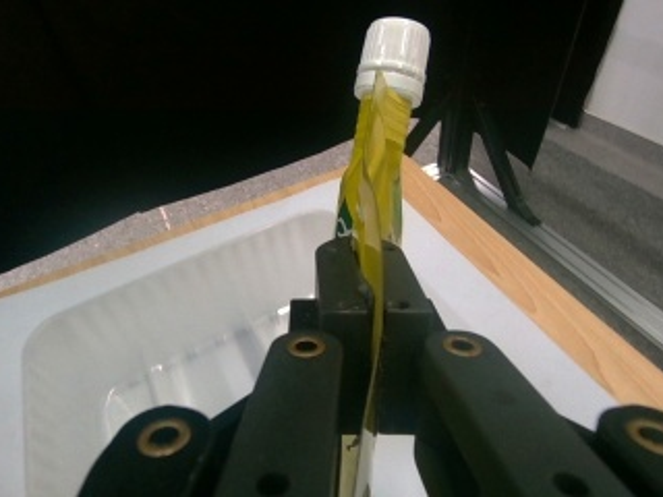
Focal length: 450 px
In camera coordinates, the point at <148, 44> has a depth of 41.3 in.
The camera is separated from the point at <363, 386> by 3.3 in.
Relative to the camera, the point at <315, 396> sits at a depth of 2.4 in.
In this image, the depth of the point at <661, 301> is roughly 44.7 in.
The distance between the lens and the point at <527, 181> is 59.4 in.
